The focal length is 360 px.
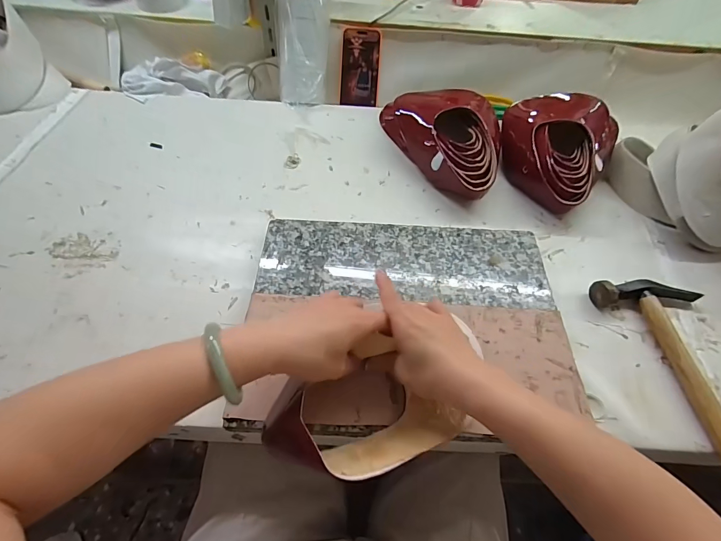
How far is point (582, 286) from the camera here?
502mm

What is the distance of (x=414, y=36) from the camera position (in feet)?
2.42

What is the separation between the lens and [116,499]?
0.94 m

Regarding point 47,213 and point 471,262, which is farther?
point 47,213

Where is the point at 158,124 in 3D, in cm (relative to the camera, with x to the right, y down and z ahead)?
(-37.6, -27.2, 67.7)

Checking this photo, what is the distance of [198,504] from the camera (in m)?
0.44

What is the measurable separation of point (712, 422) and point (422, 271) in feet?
1.14

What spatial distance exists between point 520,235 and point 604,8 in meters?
0.70

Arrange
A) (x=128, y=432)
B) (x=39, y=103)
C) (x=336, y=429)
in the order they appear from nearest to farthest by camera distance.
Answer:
1. (x=128, y=432)
2. (x=336, y=429)
3. (x=39, y=103)

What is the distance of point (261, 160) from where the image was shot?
62.9 cm

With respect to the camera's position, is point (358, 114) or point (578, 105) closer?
point (578, 105)

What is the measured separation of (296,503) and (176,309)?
0.923 ft

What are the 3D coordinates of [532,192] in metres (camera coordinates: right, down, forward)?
(0.274, -0.124, 0.580)

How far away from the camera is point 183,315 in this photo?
460mm

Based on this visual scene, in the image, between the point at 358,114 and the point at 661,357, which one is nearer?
the point at 661,357

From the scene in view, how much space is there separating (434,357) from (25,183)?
0.68 m

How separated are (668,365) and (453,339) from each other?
0.30 meters

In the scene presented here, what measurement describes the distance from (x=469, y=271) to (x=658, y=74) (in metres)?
0.65

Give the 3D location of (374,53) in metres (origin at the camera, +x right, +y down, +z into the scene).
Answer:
(0.028, -0.440, 0.736)

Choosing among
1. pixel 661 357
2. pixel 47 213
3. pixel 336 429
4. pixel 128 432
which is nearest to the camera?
pixel 128 432

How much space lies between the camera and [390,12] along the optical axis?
0.75 metres

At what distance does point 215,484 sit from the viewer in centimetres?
44.0

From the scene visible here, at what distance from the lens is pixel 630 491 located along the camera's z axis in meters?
0.25
